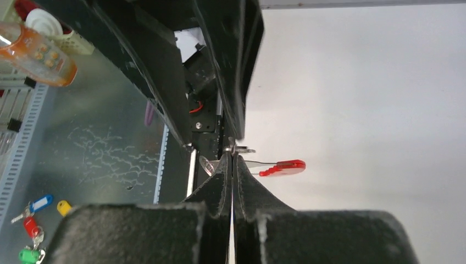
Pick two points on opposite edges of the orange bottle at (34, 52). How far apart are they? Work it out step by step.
Real size ≈ 9.5 cm
Endpoints: (23, 72), (45, 36)
Apparent size = √((45 - 23)² + (72 - 36)²) = 42 px
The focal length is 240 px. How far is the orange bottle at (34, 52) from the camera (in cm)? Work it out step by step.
Depth = focal length × real size / apparent size = 240 × 9.5 / 42 = 54.3 cm
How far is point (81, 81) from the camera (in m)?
0.606
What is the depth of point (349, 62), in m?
0.557
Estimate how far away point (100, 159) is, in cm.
53.3
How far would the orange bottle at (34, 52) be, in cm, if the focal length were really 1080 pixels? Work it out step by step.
Depth = focal length × real size / apparent size = 1080 × 9.5 / 42 = 244.3 cm
